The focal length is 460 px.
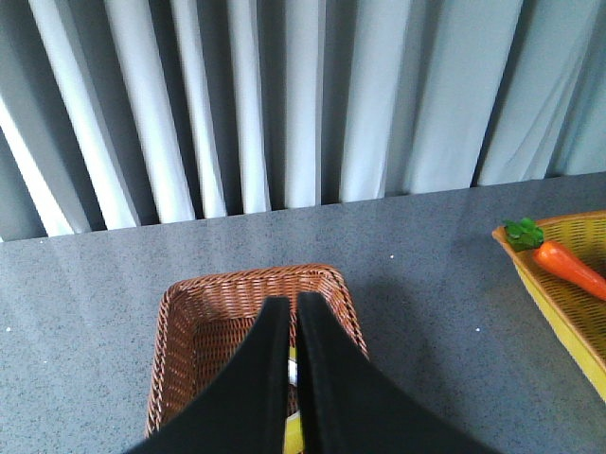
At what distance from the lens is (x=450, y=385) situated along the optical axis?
1.904 ft

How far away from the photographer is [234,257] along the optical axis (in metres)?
0.750

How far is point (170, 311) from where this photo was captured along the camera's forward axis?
59.0cm

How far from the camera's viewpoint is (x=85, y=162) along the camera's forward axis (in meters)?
0.729

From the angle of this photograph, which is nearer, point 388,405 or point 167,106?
point 388,405

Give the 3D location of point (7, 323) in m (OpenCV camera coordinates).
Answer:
(-0.411, 0.163, 0.650)

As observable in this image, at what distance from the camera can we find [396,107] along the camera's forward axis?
74.5cm

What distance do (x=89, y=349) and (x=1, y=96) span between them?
35.2 centimetres

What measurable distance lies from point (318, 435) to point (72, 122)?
71.7cm

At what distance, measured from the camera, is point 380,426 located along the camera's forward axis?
6.3 centimetres

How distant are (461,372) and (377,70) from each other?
43.2 centimetres

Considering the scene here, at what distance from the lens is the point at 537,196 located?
2.863ft

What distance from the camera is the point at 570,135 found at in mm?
882

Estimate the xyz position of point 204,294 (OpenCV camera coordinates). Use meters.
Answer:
(-0.132, 0.119, 0.625)

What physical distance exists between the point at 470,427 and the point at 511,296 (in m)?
0.226

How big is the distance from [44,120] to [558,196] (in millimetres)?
878

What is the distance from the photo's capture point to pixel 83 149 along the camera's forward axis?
0.708 metres

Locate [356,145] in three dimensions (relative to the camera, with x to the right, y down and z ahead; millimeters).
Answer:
(90, -103, 784)

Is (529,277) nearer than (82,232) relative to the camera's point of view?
Yes

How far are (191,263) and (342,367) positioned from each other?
2.265 ft

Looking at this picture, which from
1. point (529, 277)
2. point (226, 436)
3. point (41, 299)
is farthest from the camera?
point (41, 299)

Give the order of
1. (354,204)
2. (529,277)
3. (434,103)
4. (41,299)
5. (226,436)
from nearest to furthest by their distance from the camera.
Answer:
(226,436)
(529,277)
(41,299)
(434,103)
(354,204)

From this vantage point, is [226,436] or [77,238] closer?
[226,436]
